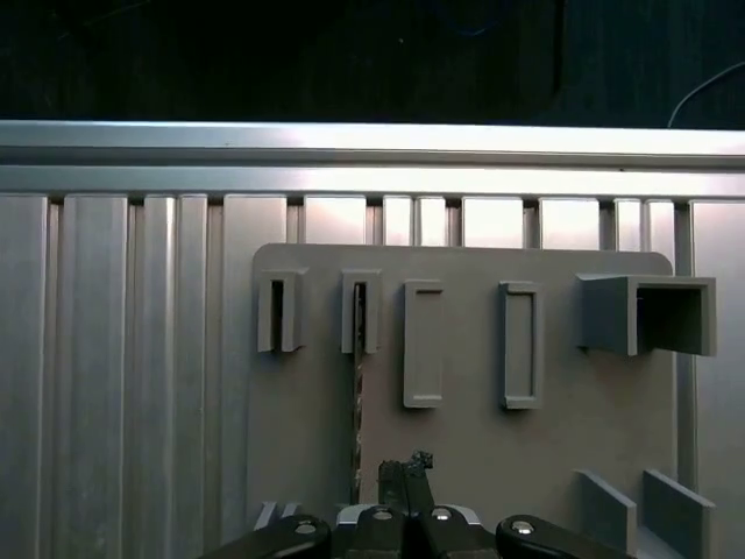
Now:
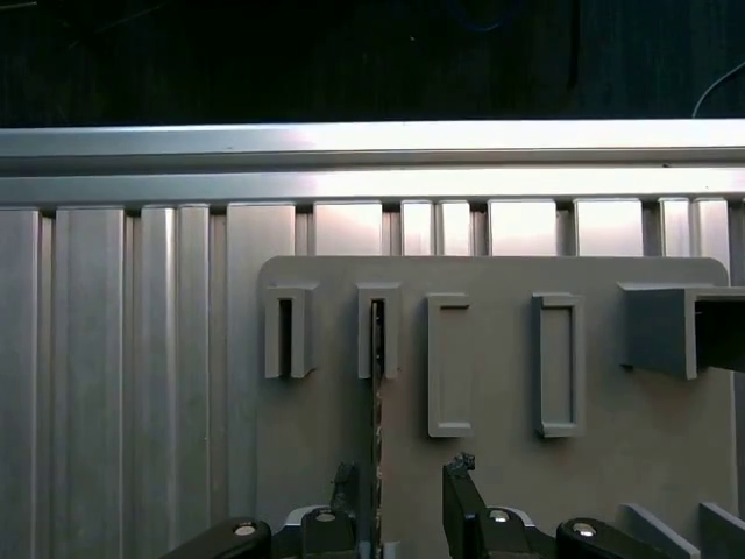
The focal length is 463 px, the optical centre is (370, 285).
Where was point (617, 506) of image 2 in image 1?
[571, 471]
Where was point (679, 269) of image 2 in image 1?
[628, 262]
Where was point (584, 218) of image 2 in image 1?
[548, 215]
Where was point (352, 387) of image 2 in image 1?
[336, 360]
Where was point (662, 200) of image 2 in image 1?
[617, 201]
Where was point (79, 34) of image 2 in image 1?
[68, 25]
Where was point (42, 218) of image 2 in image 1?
[50, 204]
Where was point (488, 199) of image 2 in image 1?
[462, 196]
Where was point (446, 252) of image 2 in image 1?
[423, 242]
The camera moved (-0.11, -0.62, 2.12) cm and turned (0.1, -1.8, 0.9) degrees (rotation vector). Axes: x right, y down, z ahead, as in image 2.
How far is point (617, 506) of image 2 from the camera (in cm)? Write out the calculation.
Match in image 1: (571, 471)
Lens distortion: small
With the camera's turn undone = (571, 471) rotated by (-0.1, 1.8, -0.9) degrees = (592, 471)
Parallax in y = 471 - 506 = -35 px
Pixels from centre = 471 - 285 = 186 px
Depth = (focal length × move down - pixels from centre × move ahead) / parallax = (463 × (-0.62) - 186 × 2.12) / (-35) = (-287.06 - 394.32) / (-35) = -681.38 / (-35) = 19.5 cm
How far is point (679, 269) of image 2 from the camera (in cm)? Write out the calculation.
Match in image 1: (628, 262)
Lens distortion: small
With the camera's turn undone = (628, 262) rotated by (-0.1, 1.8, -0.9) degrees = (647, 258)
Parallax in x = 647 - 679 = -32 px
Pixels from centre = 647 - 370 = 277 px
Depth = (focal length × move right - pixels from centre × move ahead) / parallax = (463 × (-0.11) - 277 × 2.12) / (-32) = (-50.93 - 587.24) / (-32) = -638.17 / (-32) = 19.9 cm
